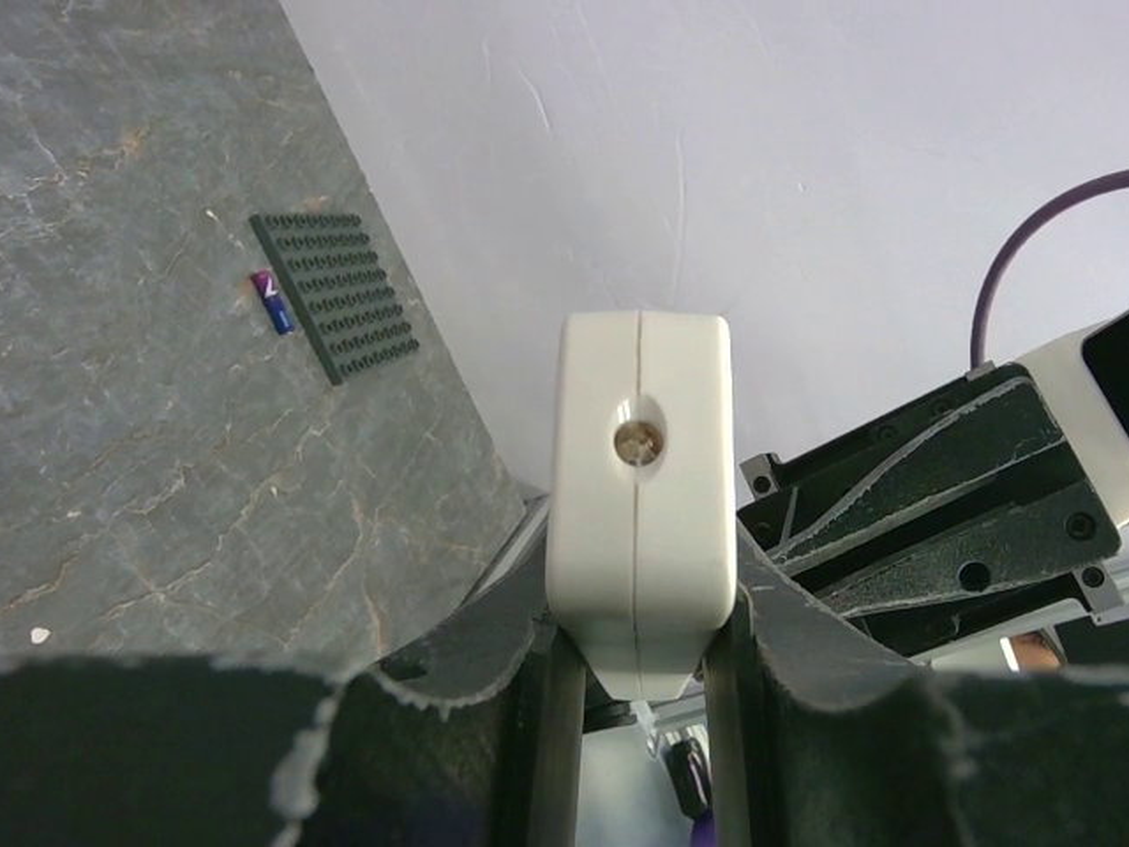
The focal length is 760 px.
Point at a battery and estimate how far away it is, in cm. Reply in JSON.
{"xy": [263, 281], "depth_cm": 50.6}
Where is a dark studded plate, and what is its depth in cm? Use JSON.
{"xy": [316, 246], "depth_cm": 57.1}
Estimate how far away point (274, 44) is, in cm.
63.1
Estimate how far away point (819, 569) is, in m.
0.196
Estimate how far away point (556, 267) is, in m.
0.762
